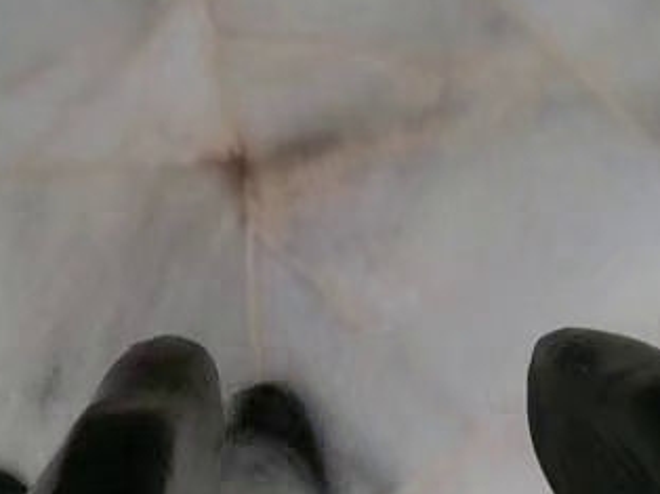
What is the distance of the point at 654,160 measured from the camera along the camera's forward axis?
0.63 metres

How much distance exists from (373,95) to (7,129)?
0.29 metres

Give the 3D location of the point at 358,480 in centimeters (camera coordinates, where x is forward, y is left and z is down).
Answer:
(62.1, -2.0, 17.2)

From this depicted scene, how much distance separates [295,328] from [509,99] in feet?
0.76

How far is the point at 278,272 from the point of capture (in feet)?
2.10

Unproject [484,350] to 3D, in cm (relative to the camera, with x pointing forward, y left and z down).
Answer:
(62.5, -11.2, 7.6)

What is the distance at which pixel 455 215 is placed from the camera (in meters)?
0.64

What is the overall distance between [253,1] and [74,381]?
321 millimetres

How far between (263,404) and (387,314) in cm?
11.3

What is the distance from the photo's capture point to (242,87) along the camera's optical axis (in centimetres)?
65.5

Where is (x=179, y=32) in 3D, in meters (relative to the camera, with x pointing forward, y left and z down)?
(0.662, 0.117, -0.164)

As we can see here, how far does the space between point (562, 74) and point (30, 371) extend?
0.46m

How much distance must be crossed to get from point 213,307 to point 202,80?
174 mm

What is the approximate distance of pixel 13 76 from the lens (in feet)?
2.19

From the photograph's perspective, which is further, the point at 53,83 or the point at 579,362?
the point at 53,83

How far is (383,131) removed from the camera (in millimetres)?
645

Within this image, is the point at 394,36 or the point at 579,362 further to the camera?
the point at 394,36

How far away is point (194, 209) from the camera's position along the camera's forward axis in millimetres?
648

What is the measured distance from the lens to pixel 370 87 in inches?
25.54

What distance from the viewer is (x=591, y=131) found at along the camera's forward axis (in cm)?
63.6
